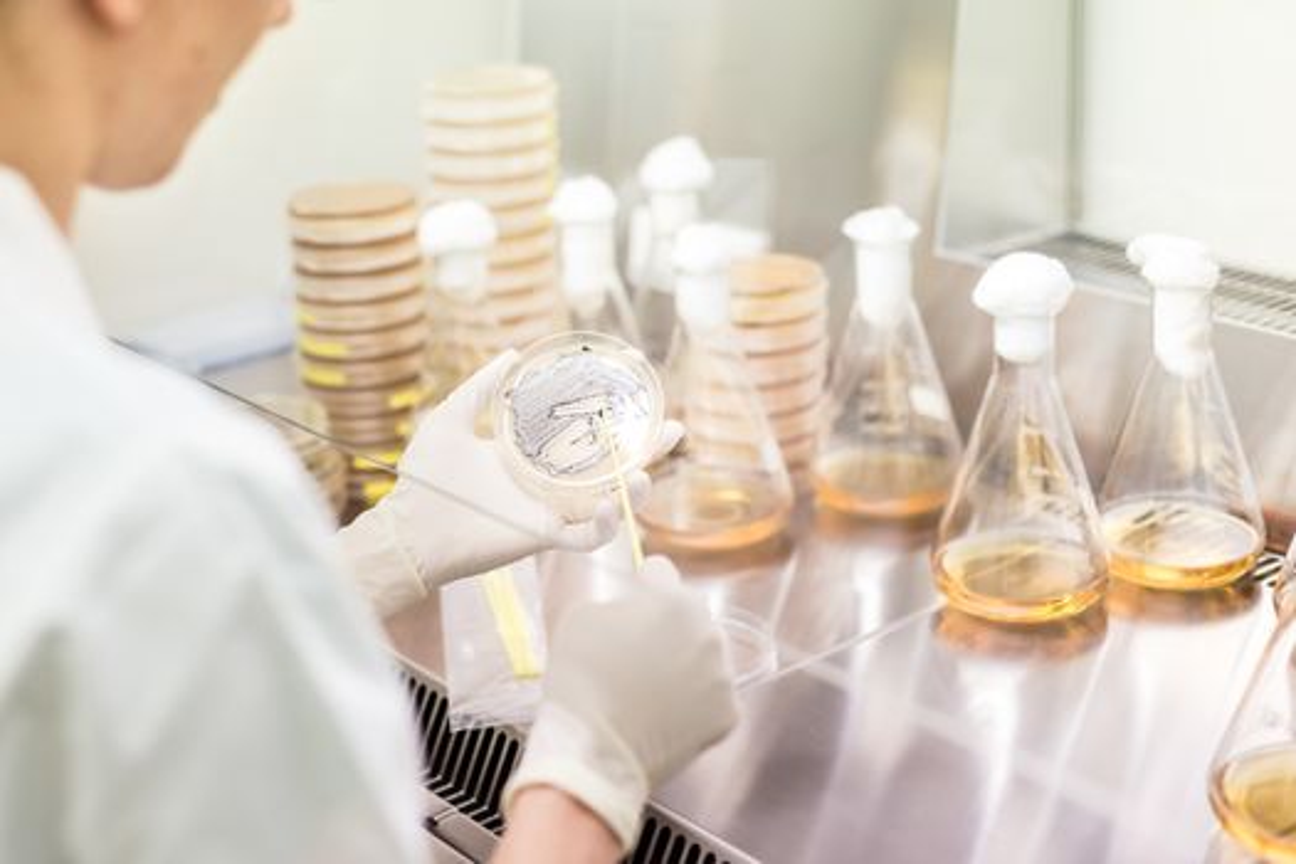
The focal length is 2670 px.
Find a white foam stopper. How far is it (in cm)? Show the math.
Location: (1178, 299)
Edge pixels: (1168, 235), (1191, 376)
Size in the image = sqrt((1191 - 1168)^2 + (376 - 235)^2) = 143 px
Real size: about 7.8 cm
Distance from the camera = focal length * real size / size in the image = 2670 * 7.8 / 143 = 145.6 cm
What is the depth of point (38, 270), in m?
1.024
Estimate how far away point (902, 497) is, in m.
1.613
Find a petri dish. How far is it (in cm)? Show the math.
Location: (578, 418)
Edge pixels: (539, 497), (618, 339)
Size in the image = sqrt((618 - 539)^2 + (497 - 339)^2) = 177 px
Real size: about 8.9 cm
Distance from the camera = focal length * real size / size in the image = 2670 * 8.9 / 177 = 134.3 cm
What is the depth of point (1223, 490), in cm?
150.6
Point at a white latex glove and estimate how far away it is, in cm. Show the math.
Location: (465, 507)
Edge pixels: (346, 556), (675, 423)
Size in the image = sqrt((675 - 346)^2 + (556 - 423)^2) = 355 px
Real size: about 18.0 cm
Distance from the camera = focal length * real size / size in the image = 2670 * 18.0 / 355 = 135.4 cm
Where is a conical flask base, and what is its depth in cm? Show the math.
Location: (1018, 576)
Edge pixels: (936, 571), (1104, 583)
Size in the image = sqrt((1104 - 936)^2 + (583 - 571)^2) = 168 px
Real size: about 9.3 cm
Distance from the camera = focal length * real size / size in the image = 2670 * 9.3 / 168 = 147.8 cm
